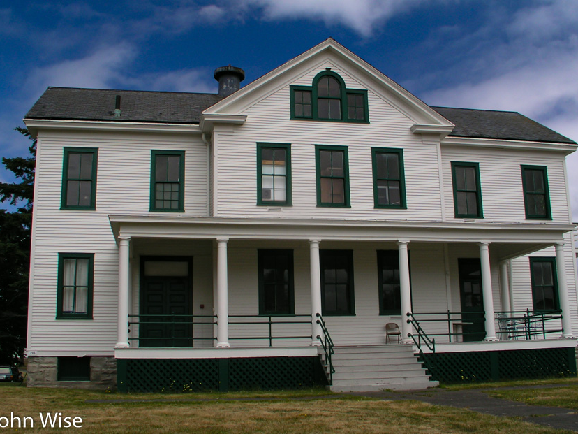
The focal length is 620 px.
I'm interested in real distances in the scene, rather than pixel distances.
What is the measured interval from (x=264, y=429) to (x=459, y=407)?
3.99 meters

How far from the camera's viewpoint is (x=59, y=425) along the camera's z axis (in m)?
9.35

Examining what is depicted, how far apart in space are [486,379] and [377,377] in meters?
3.39

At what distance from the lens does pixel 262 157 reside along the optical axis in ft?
58.0

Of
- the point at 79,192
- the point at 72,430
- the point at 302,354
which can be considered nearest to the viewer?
the point at 72,430

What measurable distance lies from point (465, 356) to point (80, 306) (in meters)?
10.5

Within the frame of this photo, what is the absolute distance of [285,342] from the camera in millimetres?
17381

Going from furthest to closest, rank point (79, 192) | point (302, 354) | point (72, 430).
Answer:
point (79, 192), point (302, 354), point (72, 430)

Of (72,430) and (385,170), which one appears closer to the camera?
(72,430)

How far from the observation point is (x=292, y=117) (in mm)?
18048

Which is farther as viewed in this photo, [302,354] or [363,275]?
[363,275]

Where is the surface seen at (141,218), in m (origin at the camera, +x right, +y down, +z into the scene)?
(-3.58, 0.03, 15.10)

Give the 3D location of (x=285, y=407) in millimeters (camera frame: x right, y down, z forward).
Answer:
(-66, 3317, 10777)

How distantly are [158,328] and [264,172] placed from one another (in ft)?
17.3

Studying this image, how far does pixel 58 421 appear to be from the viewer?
9.65 meters

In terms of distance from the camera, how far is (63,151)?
17980 millimetres

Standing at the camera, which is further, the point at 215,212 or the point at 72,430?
the point at 215,212

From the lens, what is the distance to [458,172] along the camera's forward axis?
19690mm

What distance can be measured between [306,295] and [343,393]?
191 inches

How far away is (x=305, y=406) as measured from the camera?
10942mm

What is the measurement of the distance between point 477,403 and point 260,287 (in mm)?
7650

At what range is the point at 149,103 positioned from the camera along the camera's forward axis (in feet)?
66.2

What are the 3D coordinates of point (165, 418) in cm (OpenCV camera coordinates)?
(-196, 321, 991)
